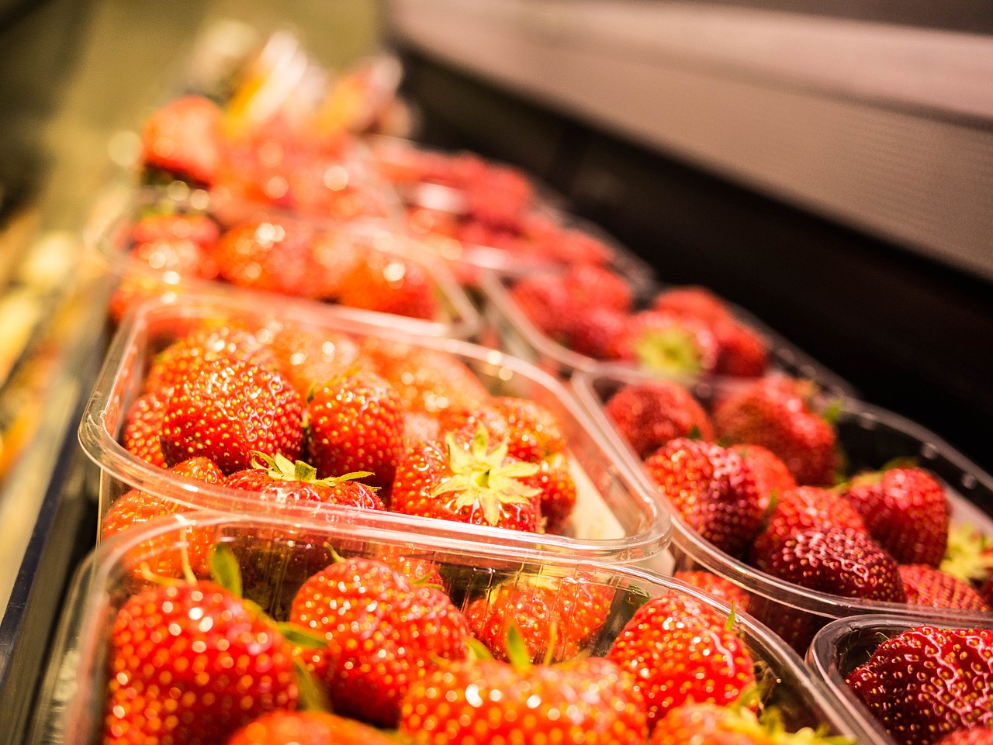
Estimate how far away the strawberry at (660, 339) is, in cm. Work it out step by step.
Edge pixels: (616, 339), (716, 363)
Physical size ≈ 5.1 cm
Size in pixels = sqrt((716 - 616)^2 + (363 - 339)^2) = 103 px
Focal length ≈ 1160 px
Distance = focal length * physical size / size in pixels = 1160 * 5.1 / 103 = 57.4 cm
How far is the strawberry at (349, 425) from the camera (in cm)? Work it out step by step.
Edge pixels: (383, 379), (384, 496)
Physical size ≈ 3.6 cm
Size in pixels = sqrt((384 - 383)^2 + (496 - 379)^2) = 117 px
Distance = focal length * physical size / size in pixels = 1160 * 3.6 / 117 = 35.7 cm
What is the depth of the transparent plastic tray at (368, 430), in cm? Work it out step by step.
Edge pixels: (85, 423), (669, 523)
Physical size ≈ 19.4 cm
Size in pixels = sqrt((669 - 85)^2 + (523 - 423)^2) = 592 px
Distance = focal length * physical size / size in pixels = 1160 * 19.4 / 592 = 38.0 cm
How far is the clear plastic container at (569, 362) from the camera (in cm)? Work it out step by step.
Edge pixels: (486, 324), (847, 383)
Physical size ≈ 18.0 cm
Size in pixels = sqrt((847 - 486)^2 + (383 - 324)^2) = 366 px
Distance = focal length * physical size / size in pixels = 1160 * 18.0 / 366 = 57.0 cm
